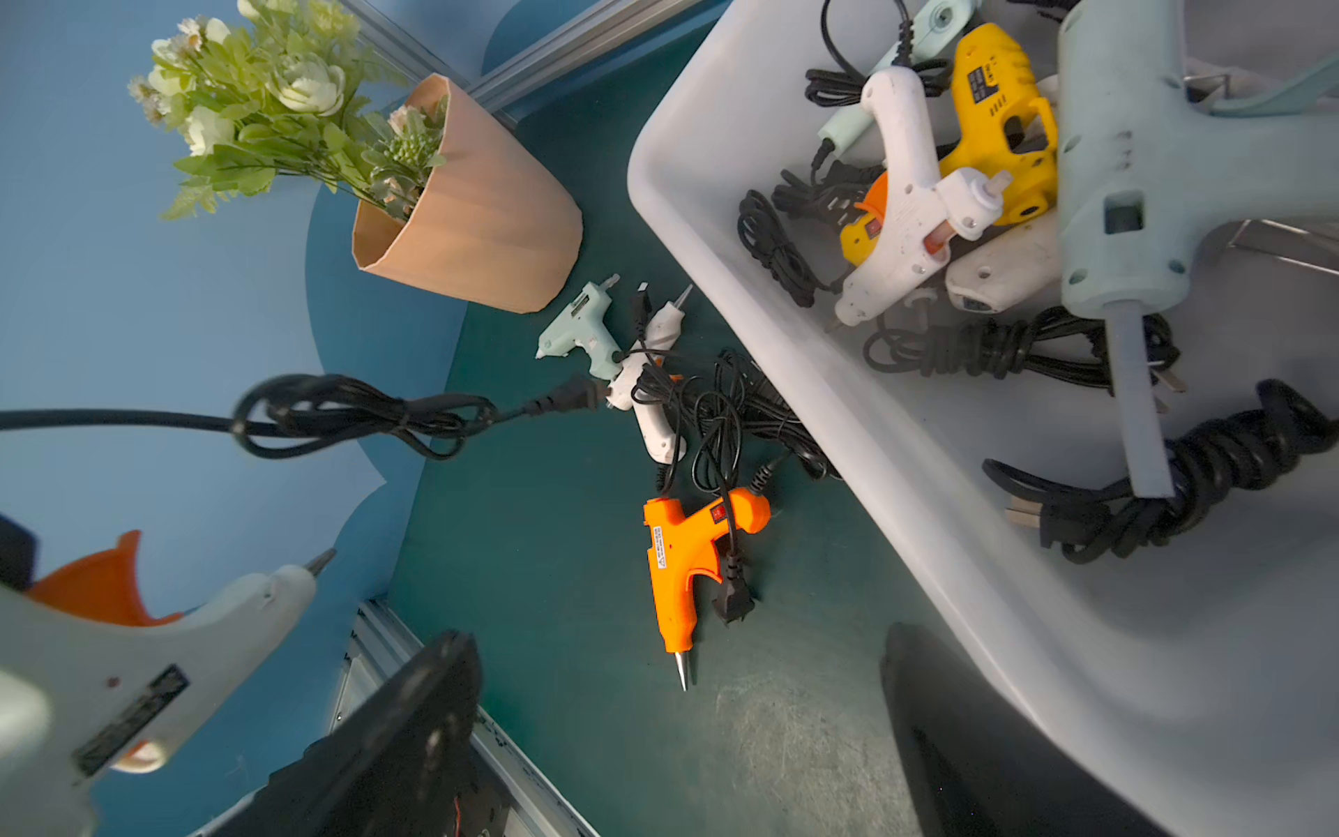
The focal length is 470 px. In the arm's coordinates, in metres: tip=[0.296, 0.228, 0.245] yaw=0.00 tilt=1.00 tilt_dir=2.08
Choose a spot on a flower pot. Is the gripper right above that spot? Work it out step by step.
Flower pot: pixel (479, 209)
Going straight down, the gripper lands at: (920, 617)
Offset right in the image ≈ -0.291 m
Offset up in the image ≈ 0.320 m
Image right, in the arm's axes = (cos(yaw), sin(yaw)) = (cos(0.00), sin(0.00)) = (1.000, 0.000)
Image up, in the arm's axes = (-sin(yaw), cos(yaw)) = (0.000, 1.000)
Move = offset right × image right + offset up × image up = -0.291 × (1.000, 0.000) + 0.320 × (0.000, 1.000) = (-0.291, 0.320) m
Target = tip + move = (0.296, 0.228) + (-0.291, 0.320) = (0.005, 0.548) m
Length of the move = √((-0.291)² + 0.320²) = 0.433 m
Lined up (within 0.02 m)? 0.433 ≥ 0.02, so no
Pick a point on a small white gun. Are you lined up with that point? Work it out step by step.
Small white gun: pixel (655, 428)
Going straight down, the gripper lands at: (920, 617)
Offset right in the image ≈ -0.172 m
Offset up in the image ≈ 0.130 m
Image right, in the arm's axes = (cos(yaw), sin(yaw)) = (cos(0.00), sin(0.00)) = (1.000, 0.000)
Image up, in the arm's axes = (-sin(yaw), cos(yaw)) = (0.000, 1.000)
Move = offset right × image right + offset up × image up = -0.172 × (1.000, 0.000) + 0.130 × (0.000, 1.000) = (-0.172, 0.130) m
Target = tip + move = (0.296, 0.228) + (-0.172, 0.130) = (0.124, 0.358) m
Length of the move = √((-0.172)² + 0.130²) = 0.216 m
Lined up (within 0.02 m)? 0.216 ≥ 0.02, so no
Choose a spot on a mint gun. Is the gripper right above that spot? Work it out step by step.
Mint gun: pixel (582, 330)
Going straight down, the gripper lands at: (920, 617)
Offset right in the image ≈ -0.262 m
Offset up in the image ≈ 0.241 m
Image right, in the arm's axes = (cos(yaw), sin(yaw)) = (cos(0.00), sin(0.00)) = (1.000, 0.000)
Image up, in the arm's axes = (-sin(yaw), cos(yaw)) = (0.000, 1.000)
Move = offset right × image right + offset up × image up = -0.262 × (1.000, 0.000) + 0.241 × (0.000, 1.000) = (-0.262, 0.241) m
Target = tip + move = (0.296, 0.228) + (-0.262, 0.241) = (0.034, 0.469) m
Length of the move = √((-0.262)² + 0.241²) = 0.356 m
Lined up (within 0.02 m)? 0.356 ≥ 0.02, so no
